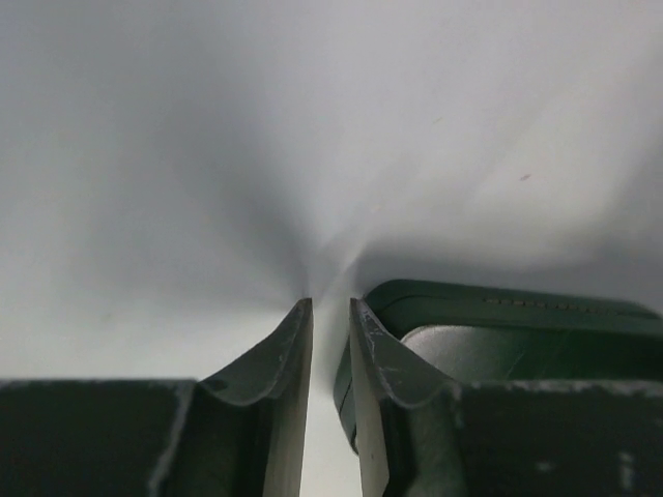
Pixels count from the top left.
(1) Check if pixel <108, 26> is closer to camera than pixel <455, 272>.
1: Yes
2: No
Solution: 1
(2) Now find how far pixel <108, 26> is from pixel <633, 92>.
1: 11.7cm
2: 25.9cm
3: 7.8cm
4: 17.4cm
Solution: 4
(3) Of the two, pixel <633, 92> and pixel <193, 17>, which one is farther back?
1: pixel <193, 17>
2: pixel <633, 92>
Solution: 2
